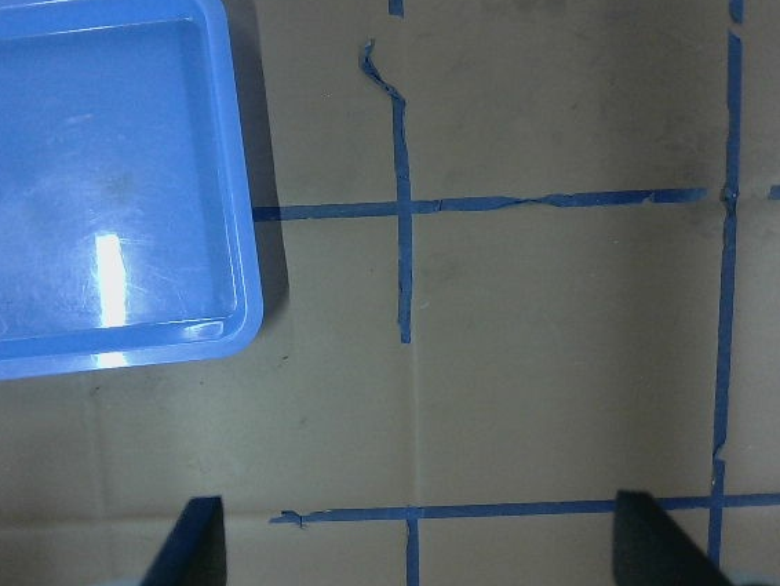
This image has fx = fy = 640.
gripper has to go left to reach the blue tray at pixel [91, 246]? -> Yes.
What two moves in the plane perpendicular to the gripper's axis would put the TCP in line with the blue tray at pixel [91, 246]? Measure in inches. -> left 8.6, up 1.8
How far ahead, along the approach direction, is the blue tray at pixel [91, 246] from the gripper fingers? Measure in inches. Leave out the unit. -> 12.7
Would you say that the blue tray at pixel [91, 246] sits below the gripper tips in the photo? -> No.
